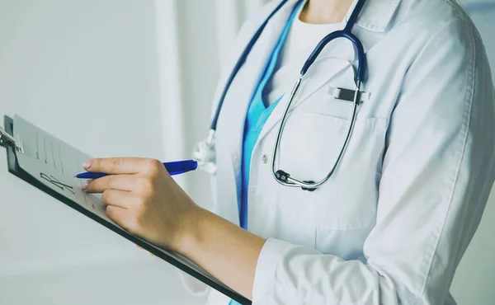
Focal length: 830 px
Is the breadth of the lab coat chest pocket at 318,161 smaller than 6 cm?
No.
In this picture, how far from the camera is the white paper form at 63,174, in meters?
The white paper form at 63,174 sits about 0.839 m away.
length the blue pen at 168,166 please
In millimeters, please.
close to 136 mm
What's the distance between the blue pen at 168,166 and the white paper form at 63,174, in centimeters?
Roughly 12.7 cm in a straight line.
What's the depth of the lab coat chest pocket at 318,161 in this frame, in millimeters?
About 932 mm.
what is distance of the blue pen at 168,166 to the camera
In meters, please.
Around 0.918 m.
